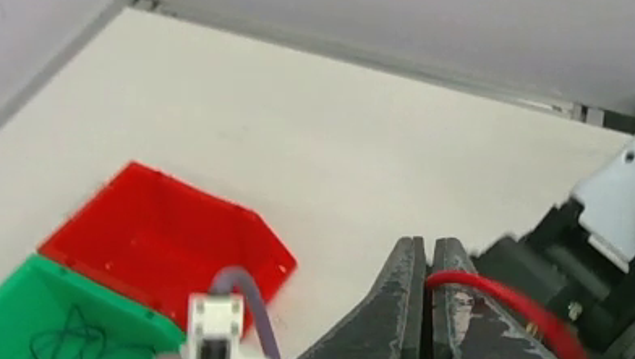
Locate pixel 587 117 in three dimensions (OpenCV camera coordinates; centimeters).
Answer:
(34.5, -8.0, 85.2)

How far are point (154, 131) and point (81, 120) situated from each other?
0.087 m

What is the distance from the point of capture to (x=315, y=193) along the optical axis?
0.764m

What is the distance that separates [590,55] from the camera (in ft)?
2.754

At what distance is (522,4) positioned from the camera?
82.8cm

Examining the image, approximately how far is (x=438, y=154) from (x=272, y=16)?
35.1 cm

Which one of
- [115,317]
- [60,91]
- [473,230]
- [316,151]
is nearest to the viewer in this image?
[115,317]

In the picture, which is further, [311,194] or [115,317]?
[311,194]

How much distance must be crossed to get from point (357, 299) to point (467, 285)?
0.574 meters

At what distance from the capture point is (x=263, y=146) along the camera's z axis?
0.814 metres

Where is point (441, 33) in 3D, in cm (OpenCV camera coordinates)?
(16.5, -19.4, 90.6)

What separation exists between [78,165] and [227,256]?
218 millimetres

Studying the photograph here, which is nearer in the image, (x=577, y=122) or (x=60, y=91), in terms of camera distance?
(x=577, y=122)

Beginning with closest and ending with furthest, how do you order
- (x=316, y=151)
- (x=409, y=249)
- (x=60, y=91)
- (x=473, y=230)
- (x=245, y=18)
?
(x=409, y=249), (x=473, y=230), (x=316, y=151), (x=60, y=91), (x=245, y=18)

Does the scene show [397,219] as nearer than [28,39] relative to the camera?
Yes

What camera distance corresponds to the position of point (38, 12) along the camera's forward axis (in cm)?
90.0

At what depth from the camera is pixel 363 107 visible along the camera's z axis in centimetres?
84.8

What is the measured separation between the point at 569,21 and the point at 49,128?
2.036 ft

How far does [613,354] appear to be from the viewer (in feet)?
1.063

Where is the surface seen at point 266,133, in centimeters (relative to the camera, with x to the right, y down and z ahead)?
(-5.5, -5.3, 82.7)

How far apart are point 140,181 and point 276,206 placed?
140 mm

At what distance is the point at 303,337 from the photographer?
65.3 cm

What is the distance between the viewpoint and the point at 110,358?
0.648 metres
